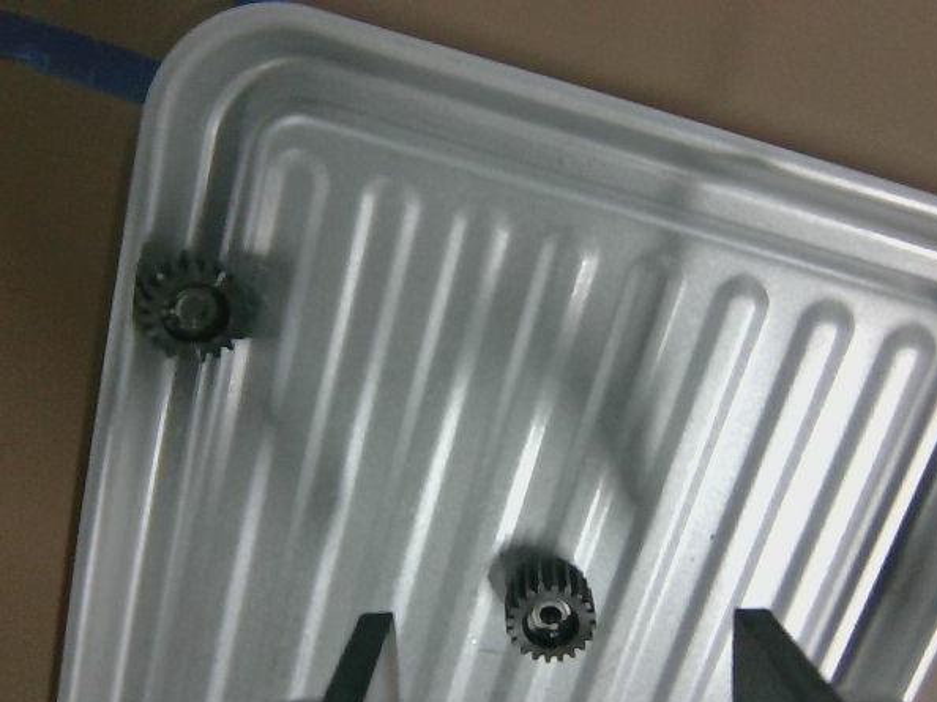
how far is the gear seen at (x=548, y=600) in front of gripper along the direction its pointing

1.3 centimeters

